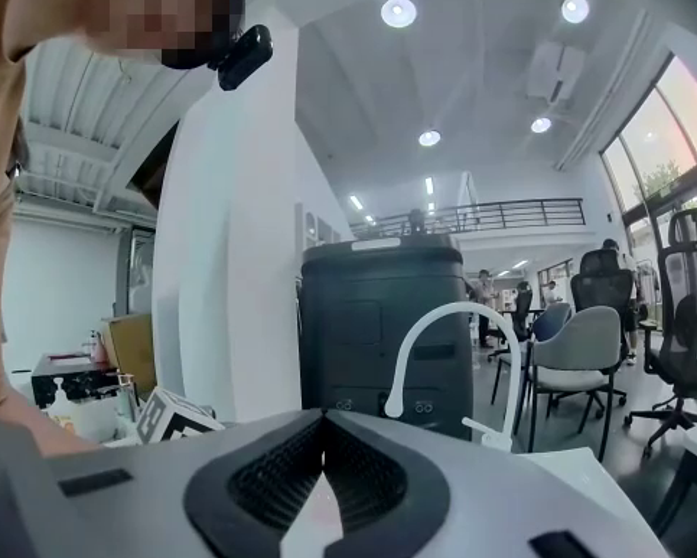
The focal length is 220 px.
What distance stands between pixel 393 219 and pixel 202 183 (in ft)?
18.613

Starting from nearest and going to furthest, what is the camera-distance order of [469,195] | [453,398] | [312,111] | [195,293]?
1. [195,293]
2. [453,398]
3. [312,111]
4. [469,195]

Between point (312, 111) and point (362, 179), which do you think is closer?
point (312, 111)

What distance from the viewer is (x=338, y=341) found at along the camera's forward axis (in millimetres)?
626

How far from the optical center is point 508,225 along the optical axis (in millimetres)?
4511

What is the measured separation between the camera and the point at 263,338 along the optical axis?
46.3cm

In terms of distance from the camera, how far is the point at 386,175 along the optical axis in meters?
5.287

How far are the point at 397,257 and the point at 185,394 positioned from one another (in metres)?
0.675

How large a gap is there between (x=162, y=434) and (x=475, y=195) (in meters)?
6.280

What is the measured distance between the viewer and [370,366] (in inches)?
23.27

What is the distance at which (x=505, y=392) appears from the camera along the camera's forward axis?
5.448 feet

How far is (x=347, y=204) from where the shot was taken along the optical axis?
5.653m

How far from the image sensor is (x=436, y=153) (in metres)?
4.685

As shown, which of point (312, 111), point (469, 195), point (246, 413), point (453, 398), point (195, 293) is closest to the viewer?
point (246, 413)

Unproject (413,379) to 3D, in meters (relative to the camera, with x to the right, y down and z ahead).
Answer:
(0.187, 0.278, 0.563)

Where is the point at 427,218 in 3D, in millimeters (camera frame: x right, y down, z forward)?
(2039, -1577, 5511)

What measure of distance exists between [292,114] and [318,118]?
4269 millimetres

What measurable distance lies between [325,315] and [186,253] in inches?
16.43

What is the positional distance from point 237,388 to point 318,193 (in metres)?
2.675

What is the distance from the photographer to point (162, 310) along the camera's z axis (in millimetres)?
960

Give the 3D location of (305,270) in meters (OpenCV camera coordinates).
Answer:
(-0.135, -0.029, 0.674)

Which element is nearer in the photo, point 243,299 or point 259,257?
point 243,299

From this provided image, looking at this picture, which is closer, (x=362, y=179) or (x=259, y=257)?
(x=259, y=257)
